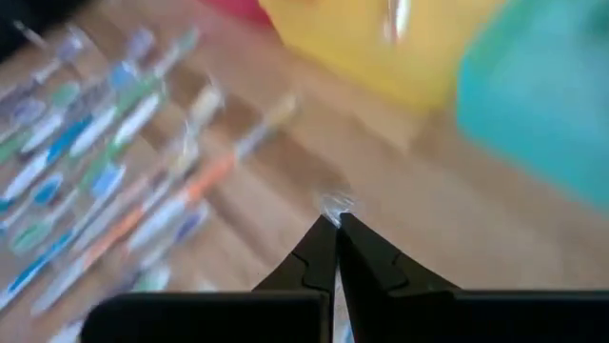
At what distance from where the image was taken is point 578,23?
24.0cm

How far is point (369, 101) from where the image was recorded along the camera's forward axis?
0.826ft

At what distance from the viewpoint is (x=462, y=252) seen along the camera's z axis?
192 millimetres

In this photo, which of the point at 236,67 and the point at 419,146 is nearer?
the point at 419,146

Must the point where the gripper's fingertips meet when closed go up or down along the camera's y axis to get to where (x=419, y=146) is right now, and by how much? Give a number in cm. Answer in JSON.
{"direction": "up", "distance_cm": 3.7}

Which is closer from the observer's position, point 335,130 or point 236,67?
point 335,130

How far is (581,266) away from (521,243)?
3.1 centimetres

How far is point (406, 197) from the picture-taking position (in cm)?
21.3

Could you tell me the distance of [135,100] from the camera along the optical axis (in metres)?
0.306

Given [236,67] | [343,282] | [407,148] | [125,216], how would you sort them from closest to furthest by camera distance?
[343,282]
[407,148]
[125,216]
[236,67]

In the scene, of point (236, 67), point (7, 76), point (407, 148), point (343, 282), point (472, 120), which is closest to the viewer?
point (343, 282)

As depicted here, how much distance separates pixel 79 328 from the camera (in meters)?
0.219

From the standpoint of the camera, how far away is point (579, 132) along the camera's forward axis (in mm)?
204

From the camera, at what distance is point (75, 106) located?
0.321 meters

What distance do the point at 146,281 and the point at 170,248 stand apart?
2.8 centimetres

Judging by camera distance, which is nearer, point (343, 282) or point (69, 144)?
point (343, 282)

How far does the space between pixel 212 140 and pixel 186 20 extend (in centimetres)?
17.2

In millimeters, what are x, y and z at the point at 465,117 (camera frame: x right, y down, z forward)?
(106, -36, 210)

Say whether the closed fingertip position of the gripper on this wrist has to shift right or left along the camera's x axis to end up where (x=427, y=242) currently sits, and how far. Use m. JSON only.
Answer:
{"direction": "right", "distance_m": 0.065}

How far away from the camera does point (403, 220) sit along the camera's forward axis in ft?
0.681

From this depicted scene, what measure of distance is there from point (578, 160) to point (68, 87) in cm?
46.8

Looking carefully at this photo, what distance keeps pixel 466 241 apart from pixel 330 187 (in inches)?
3.79

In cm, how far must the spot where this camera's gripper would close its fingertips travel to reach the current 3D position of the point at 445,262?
11.7

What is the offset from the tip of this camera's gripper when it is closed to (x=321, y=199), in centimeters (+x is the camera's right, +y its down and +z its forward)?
(-0.3, 0.2, 11.7)

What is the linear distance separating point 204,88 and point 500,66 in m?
0.257

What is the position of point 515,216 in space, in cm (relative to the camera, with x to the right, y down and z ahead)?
(12.9, 2.9, 19.4)

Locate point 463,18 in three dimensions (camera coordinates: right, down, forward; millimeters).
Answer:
(132, -131, 264)
